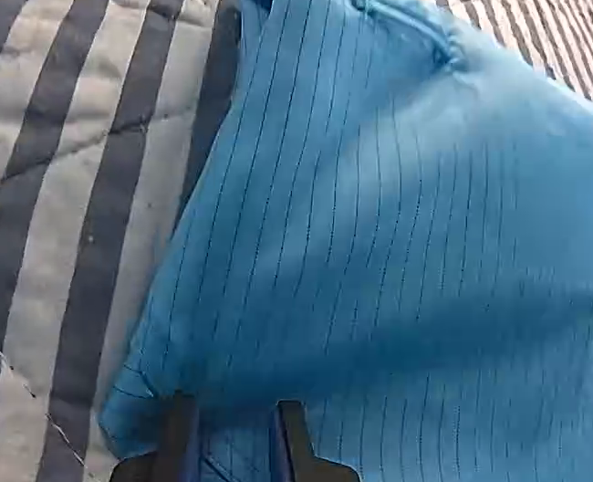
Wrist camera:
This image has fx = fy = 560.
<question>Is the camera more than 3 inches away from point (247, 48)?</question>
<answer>yep</answer>
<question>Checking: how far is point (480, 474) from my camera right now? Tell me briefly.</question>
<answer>Approximately 5.6 inches.</answer>
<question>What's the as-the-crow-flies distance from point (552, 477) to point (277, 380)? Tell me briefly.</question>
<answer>Roughly 3.9 inches.</answer>
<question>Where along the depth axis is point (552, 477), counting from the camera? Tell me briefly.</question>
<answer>Roughly 5.9 inches.</answer>
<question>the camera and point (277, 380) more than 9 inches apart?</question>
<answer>nope</answer>
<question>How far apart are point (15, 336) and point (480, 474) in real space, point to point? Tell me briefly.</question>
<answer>About 4.9 inches.</answer>
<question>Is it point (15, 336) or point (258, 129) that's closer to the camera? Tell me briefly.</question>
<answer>Point (15, 336) is nearer the lens.</answer>
